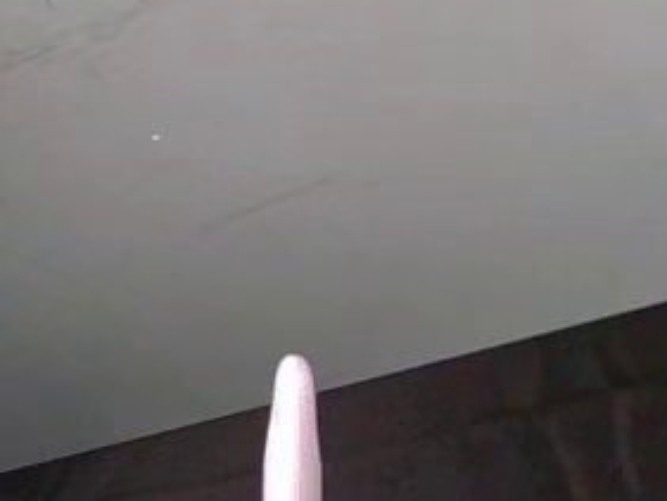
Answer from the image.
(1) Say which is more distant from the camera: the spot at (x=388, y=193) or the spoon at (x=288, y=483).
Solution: The spot at (x=388, y=193).
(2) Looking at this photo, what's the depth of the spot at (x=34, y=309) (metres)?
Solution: 0.855 m.
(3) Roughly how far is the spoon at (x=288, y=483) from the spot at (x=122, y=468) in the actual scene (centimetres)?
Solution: 34.2 cm.
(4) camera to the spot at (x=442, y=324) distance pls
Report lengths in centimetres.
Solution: 82.2 cm.
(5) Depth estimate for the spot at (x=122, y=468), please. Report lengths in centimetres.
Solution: 47.4 cm.
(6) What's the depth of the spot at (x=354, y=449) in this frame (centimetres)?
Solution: 41.6 cm.
